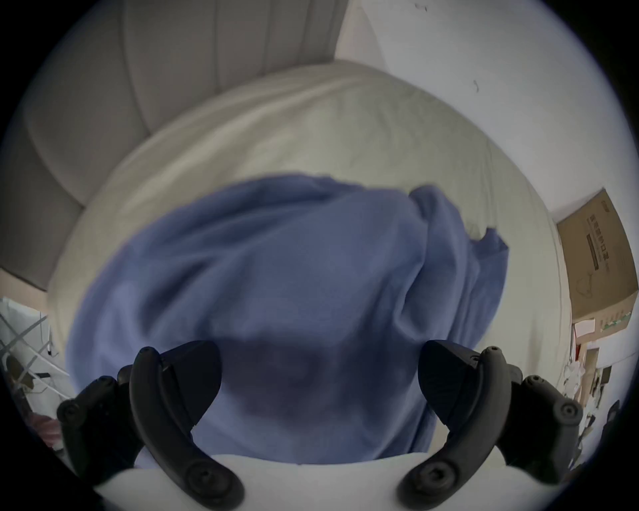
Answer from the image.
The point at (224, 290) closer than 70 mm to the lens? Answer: no
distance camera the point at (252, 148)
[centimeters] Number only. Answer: 18.5
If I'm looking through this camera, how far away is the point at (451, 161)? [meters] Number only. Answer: 0.258
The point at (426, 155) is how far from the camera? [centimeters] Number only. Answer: 24.2
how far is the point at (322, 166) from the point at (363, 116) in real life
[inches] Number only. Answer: 6.5
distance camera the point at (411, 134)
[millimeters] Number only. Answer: 262
